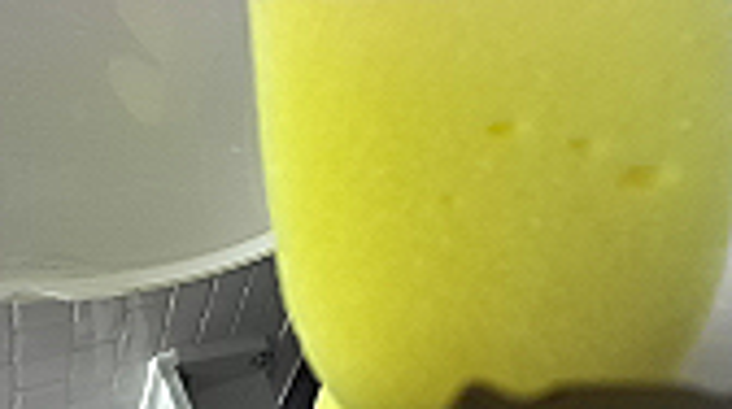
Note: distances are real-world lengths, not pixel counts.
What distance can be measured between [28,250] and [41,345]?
512mm

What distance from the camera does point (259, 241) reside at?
362 millimetres

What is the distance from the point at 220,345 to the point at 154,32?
31.88 inches

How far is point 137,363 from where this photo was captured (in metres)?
0.802

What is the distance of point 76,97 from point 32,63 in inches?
1.21

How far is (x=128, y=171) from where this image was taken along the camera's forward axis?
0.998ft

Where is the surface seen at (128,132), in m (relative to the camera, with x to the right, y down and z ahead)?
(-0.177, -0.059, 0.296)

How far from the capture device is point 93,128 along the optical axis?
11.18 inches

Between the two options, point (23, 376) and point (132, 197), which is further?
point (23, 376)

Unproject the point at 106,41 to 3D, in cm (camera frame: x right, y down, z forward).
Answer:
(-17.9, -12.0, 27.2)

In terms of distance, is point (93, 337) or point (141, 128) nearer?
point (141, 128)

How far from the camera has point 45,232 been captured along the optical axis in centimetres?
28.6

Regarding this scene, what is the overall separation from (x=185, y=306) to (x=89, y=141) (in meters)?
0.588

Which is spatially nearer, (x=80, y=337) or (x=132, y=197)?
(x=132, y=197)

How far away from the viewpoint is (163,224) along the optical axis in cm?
32.6

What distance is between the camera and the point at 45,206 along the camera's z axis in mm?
282

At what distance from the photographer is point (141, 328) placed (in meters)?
0.755
